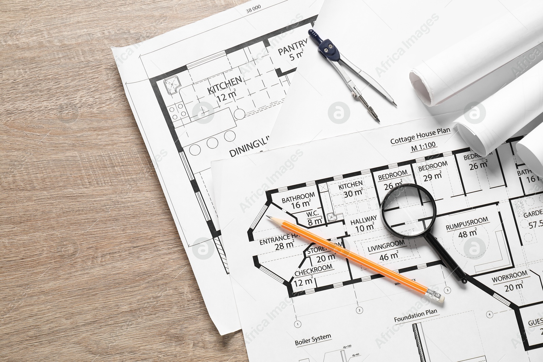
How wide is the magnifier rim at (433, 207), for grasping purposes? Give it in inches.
2.1 in

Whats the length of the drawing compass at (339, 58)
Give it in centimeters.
11.0 cm

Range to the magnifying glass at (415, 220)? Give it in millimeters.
422 mm

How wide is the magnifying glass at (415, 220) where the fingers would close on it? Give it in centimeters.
4.8 cm

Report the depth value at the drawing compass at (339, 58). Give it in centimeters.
43.6 cm

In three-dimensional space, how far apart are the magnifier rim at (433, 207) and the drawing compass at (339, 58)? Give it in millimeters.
168 mm

